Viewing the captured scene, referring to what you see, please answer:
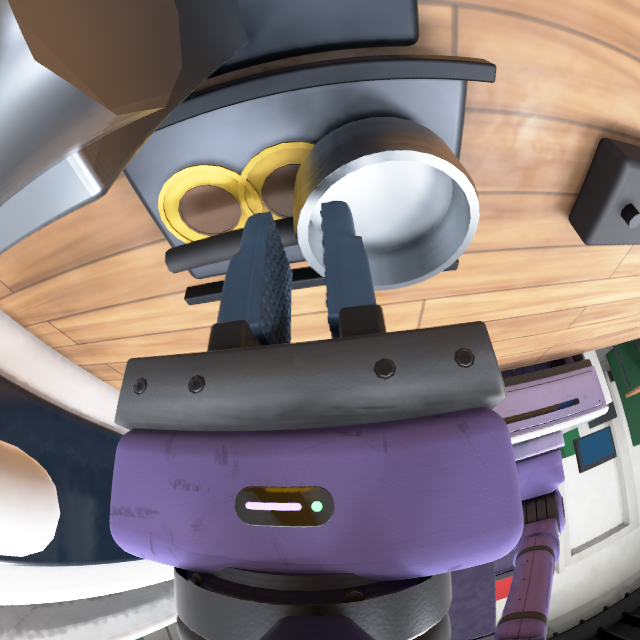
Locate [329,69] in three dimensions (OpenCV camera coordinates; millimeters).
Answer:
(5, -122, 117)

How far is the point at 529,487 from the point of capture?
1.735 feet

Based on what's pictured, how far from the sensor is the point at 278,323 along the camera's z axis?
10.6 cm

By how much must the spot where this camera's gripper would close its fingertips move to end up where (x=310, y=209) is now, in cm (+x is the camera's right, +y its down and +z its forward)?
(0.2, -2.3, 2.3)

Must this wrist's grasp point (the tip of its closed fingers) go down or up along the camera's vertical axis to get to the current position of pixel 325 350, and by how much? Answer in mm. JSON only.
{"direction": "down", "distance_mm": 40}

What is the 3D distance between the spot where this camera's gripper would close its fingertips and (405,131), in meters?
0.077

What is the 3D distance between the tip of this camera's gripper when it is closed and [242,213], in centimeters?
11.0

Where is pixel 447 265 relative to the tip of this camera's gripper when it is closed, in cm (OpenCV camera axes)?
(9.0, -0.3, 6.3)

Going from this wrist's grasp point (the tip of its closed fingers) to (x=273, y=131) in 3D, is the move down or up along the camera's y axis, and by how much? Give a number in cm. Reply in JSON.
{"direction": "up", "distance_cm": 8.1}

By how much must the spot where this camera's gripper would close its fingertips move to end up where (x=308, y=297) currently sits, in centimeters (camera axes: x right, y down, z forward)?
(-0.7, 0.7, 23.3)

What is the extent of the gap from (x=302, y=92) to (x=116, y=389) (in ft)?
2.421

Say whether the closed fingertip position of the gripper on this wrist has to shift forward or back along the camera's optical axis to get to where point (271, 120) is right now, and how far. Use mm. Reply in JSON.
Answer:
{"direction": "forward", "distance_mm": 29}

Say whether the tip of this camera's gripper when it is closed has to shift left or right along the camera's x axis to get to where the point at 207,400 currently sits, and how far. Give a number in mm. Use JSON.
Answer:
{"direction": "left", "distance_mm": 19}

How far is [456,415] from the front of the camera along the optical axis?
5.7 centimetres

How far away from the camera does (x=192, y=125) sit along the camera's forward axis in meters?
0.152

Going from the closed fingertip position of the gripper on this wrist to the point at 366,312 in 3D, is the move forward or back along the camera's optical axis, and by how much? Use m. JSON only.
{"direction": "back", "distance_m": 0.049}

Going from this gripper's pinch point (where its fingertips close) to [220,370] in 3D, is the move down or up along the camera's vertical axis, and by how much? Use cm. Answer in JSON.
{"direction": "down", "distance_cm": 4.5}

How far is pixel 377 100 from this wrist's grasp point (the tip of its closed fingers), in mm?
105

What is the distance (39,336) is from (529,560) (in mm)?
976

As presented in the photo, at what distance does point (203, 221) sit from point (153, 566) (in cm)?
86.7
